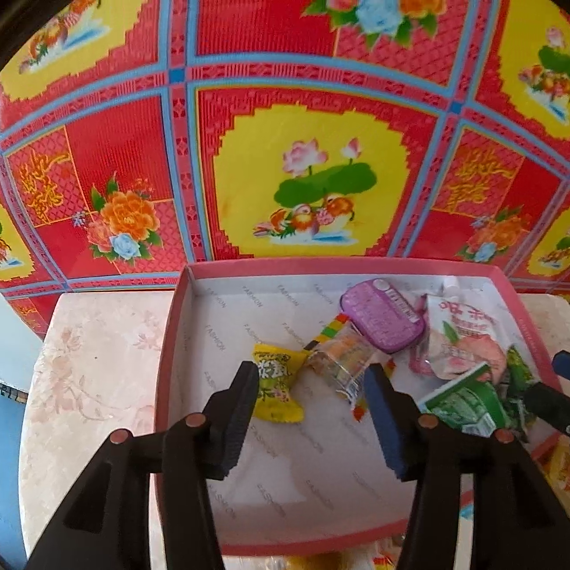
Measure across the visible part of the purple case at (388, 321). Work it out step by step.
True size ≈ 6.2 cm
Opposite edges: (351, 286), (414, 345)
Size in pixels = √((414 - 351)² + (345 - 286)²) = 86 px
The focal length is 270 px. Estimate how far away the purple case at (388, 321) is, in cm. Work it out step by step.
Depth = focal length × true size / size in pixels = 270 × 6.2 / 86 = 19.5 cm
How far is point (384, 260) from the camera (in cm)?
19.8
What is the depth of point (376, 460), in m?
0.13
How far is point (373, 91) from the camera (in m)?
0.10
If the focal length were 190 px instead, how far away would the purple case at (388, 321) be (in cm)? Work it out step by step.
Depth = focal length × true size / size in pixels = 190 × 6.2 / 86 = 13.7 cm
